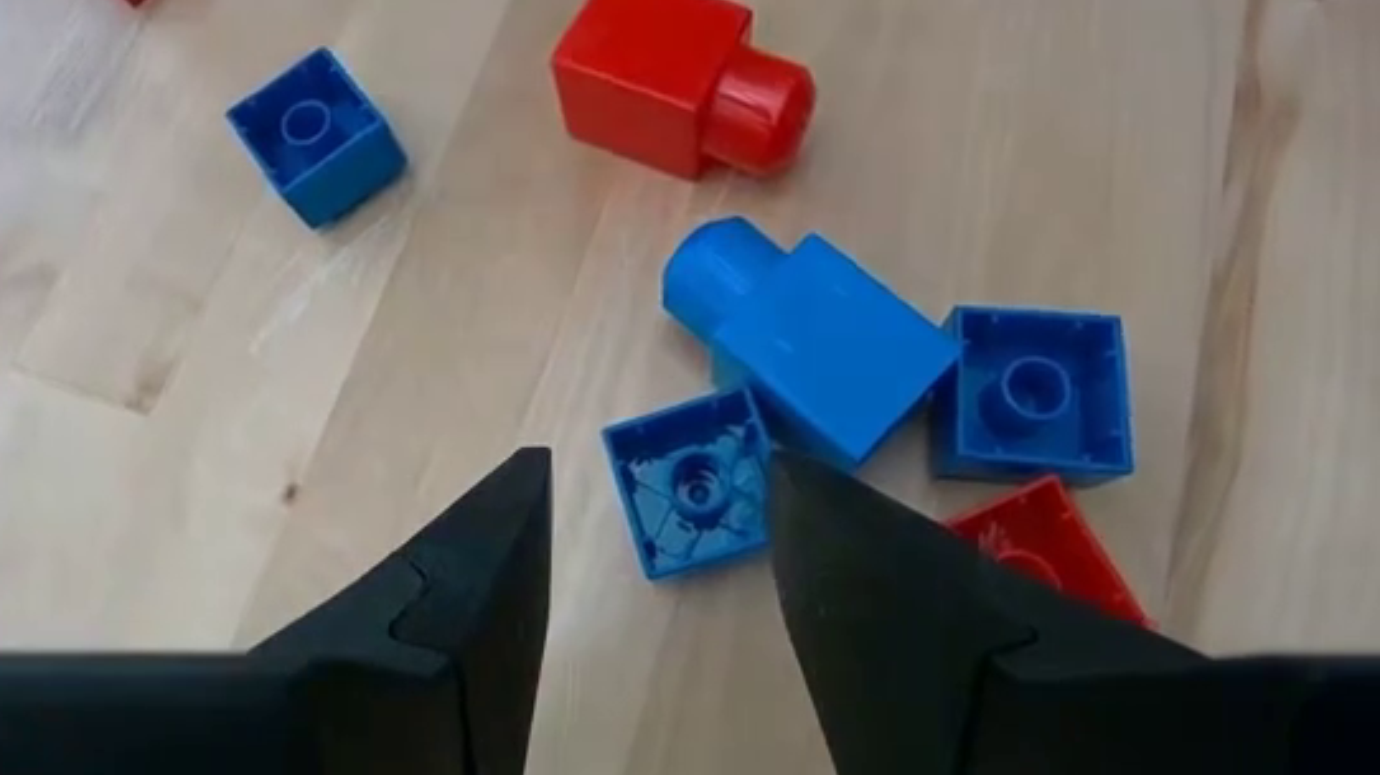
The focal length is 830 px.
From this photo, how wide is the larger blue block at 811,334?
Close to 32 millimetres.
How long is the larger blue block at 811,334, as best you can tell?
Estimated 57 millimetres.
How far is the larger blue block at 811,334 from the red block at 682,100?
About 61 millimetres, straight-line.
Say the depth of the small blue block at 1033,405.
I'd estimate 168 millimetres.
